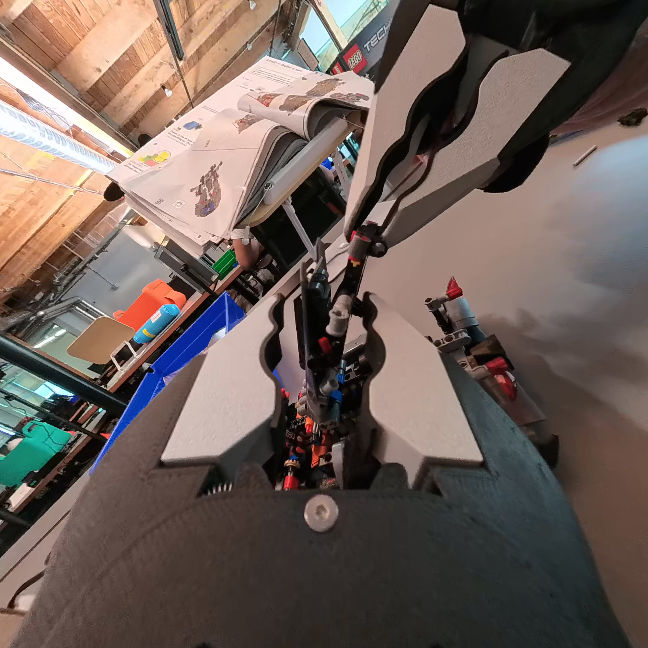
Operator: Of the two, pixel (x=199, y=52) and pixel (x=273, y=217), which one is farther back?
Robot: pixel (x=199, y=52)
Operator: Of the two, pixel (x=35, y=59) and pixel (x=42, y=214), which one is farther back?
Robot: pixel (x=42, y=214)
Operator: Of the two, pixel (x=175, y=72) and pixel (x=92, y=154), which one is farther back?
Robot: pixel (x=175, y=72)
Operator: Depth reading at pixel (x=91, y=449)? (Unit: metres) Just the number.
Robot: 1.88
